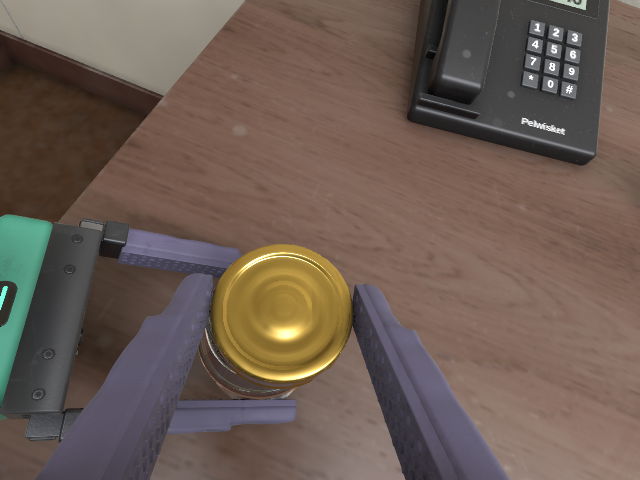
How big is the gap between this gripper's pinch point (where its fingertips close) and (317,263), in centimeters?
2.0

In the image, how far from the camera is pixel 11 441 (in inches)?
8.85

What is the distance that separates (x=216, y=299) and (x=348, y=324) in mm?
53

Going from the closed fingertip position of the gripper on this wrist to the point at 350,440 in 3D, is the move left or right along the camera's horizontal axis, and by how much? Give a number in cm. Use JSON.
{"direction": "right", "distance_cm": 3.5}

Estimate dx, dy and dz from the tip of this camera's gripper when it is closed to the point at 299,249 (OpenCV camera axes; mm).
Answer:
(7, -20, 2)

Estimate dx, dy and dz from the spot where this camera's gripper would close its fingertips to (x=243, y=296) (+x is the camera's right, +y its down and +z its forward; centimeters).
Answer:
(-1.5, -0.2, -0.9)

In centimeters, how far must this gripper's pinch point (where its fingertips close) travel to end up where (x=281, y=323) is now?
1.5

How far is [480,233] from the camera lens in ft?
1.111

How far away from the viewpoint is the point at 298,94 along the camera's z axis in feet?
1.248

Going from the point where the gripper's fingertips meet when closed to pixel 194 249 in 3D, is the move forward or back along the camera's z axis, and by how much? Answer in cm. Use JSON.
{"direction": "forward", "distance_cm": 5.3}

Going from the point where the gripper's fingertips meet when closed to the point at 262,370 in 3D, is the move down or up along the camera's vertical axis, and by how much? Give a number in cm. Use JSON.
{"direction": "down", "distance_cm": 2.4}

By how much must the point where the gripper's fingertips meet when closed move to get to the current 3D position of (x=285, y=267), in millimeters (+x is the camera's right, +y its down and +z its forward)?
(1, -13, -1)

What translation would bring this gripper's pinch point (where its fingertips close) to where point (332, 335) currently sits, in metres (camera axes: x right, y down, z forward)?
(0.020, 0.014, -0.011)

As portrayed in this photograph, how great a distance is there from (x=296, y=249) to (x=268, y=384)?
2.19 inches

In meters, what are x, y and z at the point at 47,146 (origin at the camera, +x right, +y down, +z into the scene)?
(-0.801, -0.275, 1.142)

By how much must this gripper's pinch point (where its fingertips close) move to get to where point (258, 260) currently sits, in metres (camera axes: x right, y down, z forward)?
(-0.011, -0.016, -0.002)

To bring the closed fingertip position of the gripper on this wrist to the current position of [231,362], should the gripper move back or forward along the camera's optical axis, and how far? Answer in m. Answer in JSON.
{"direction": "back", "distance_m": 0.021}

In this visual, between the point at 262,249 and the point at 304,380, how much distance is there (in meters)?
0.056

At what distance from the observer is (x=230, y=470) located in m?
0.234

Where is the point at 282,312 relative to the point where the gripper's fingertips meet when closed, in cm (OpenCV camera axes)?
(0.0, 0.5, -1.1)
